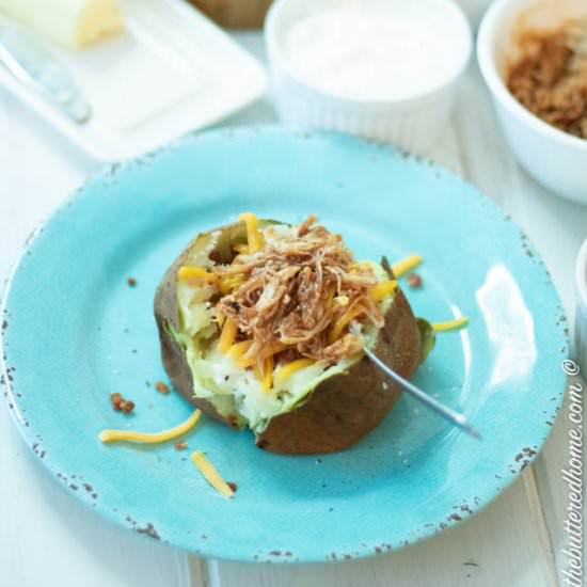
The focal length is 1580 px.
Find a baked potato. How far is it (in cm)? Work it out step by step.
Location: (286, 333)
Edge pixels: (162, 282), (410, 376)
Apparent span = √((410 − 162)² + (376 − 282)²) = 265 px
True span ≈ 10.3 cm
Depth = focal length × true span / apparent span = 1580 × 10.3 / 265 = 61.4 cm
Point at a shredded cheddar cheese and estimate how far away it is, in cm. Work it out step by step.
Location: (151, 434)
Edge pixels: (100, 440), (194, 425)
Apparent span = √((194 − 100)² + (440 − 425)²) = 95 px
True span ≈ 3.8 cm
Depth = focal length × true span / apparent span = 1580 × 3.8 / 95 = 63.2 cm
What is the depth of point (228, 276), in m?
0.628
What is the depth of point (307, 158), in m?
0.737
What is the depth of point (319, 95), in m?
0.749
